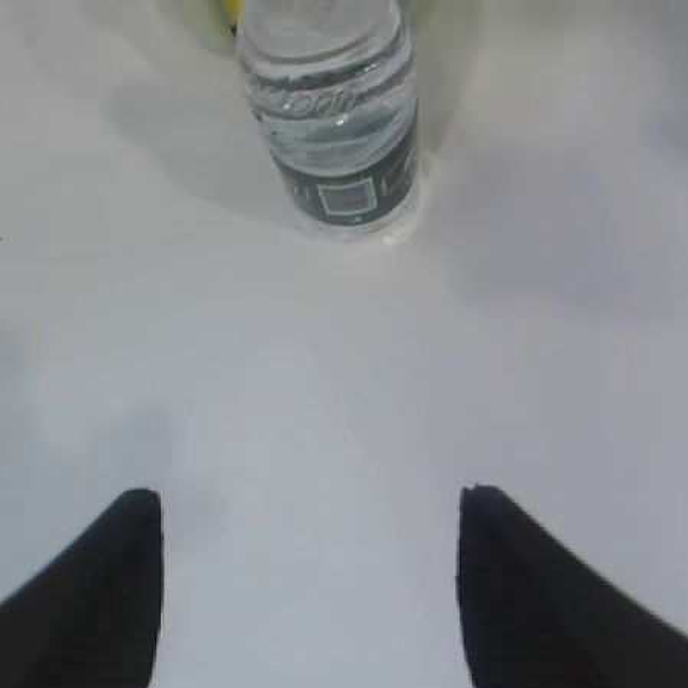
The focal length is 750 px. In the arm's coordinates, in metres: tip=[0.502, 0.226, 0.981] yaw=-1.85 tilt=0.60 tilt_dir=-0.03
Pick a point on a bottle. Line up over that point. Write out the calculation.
Bottle: at (333, 117)
Spot straight below the gripper: (381, 516)
Error right in the picture ≈ -0.008 m
Error up in the picture ≈ 0.127 m
Picture right, in the arm's axes = (cos(yaw), sin(yaw)) = (cos(-1.85), sin(-1.85)) = (-0.276, -0.961)
Picture up, in the arm's axes = (-sin(yaw), cos(yaw)) = (0.961, -0.276)
Move = error right · picture right + error up · picture up = -0.008 · (-0.276, -0.961) + 0.127 · (0.961, -0.276) = (0.124, -0.027) m
New position = tip + move = (0.502, 0.226) + (0.124, -0.027) = (0.626, 0.199) m
Distance to move = √(0.124² + (-0.027)²) = 0.127 m
Lined up to begin with (within 0.02 m)? 0.127 ≥ 0.02, so no
